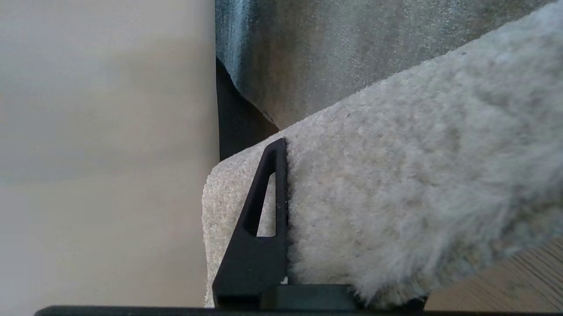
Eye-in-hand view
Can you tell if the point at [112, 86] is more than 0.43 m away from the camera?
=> no
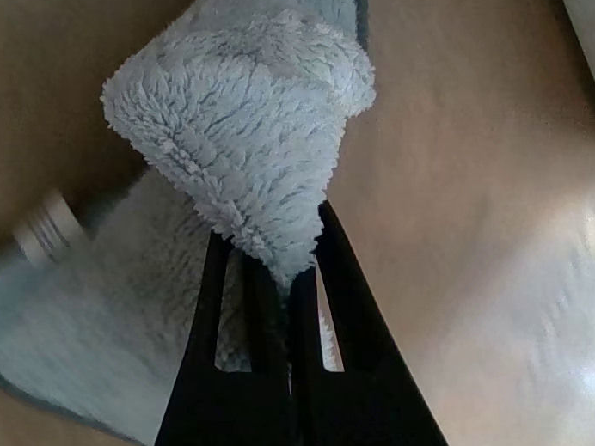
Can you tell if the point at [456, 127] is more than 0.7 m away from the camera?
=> no
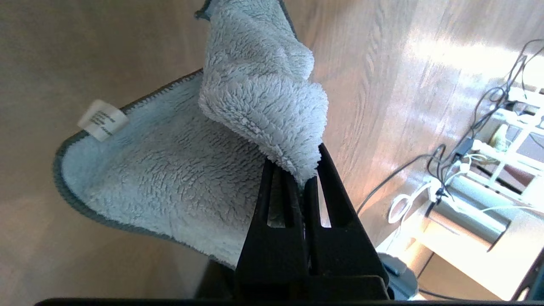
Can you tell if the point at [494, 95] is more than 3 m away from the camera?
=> no
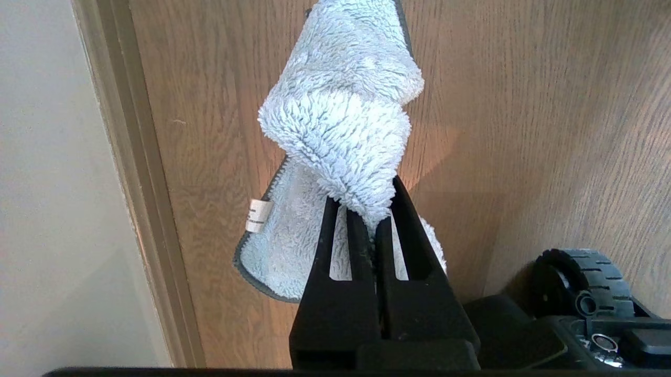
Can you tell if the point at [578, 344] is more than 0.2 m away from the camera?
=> yes
